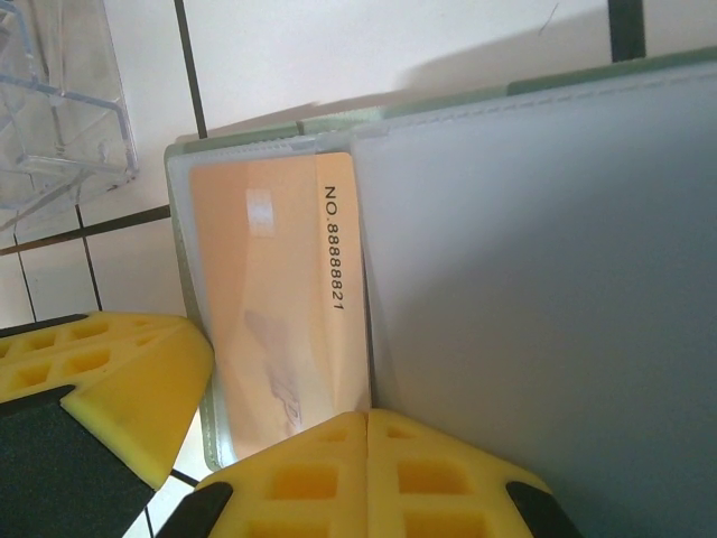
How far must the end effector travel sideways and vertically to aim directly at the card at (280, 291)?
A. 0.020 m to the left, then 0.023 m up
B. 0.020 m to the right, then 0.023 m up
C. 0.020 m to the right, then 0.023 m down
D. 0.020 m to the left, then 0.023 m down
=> A
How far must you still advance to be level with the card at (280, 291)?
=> 0.022 m
